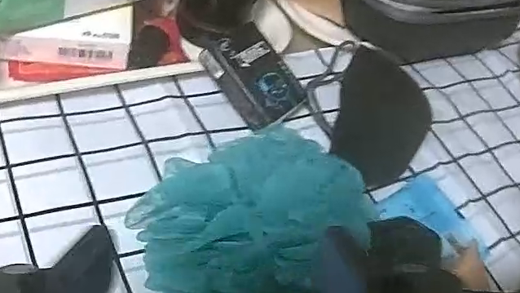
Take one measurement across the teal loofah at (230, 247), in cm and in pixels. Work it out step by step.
Real size ~ 11.1 cm
Edge pixels: (147, 276), (370, 200)
Apparent size = sqrt((370 - 147)**2 + (276 - 200)**2) = 236 px
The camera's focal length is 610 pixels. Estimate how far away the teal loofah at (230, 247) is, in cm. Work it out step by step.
Depth = focal length * real size / apparent size = 610 * 11.1 / 236 = 28.7 cm
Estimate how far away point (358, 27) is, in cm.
53.3
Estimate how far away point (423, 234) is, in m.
0.30
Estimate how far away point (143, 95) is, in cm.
44.9
